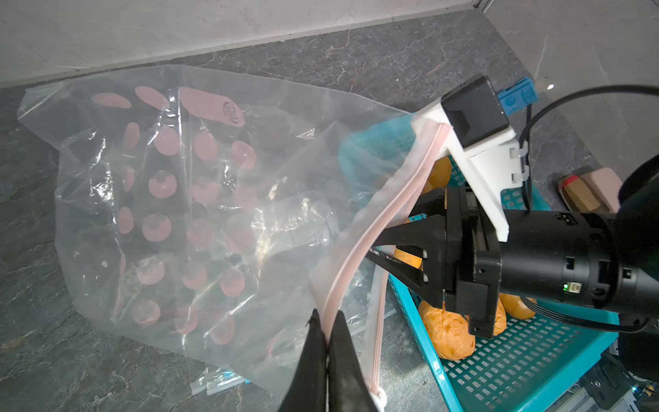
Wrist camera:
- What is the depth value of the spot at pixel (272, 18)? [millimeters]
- About 487 mm from the camera.
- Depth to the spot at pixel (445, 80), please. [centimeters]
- It's 53.5 cm away.
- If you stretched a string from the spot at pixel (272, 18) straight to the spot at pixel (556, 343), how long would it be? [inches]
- Best guess: 27.3 in.
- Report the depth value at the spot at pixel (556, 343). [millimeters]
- Its depth is about 290 mm.
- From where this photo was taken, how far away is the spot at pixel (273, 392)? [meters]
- About 0.299 m.
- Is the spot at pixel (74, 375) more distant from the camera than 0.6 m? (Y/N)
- N
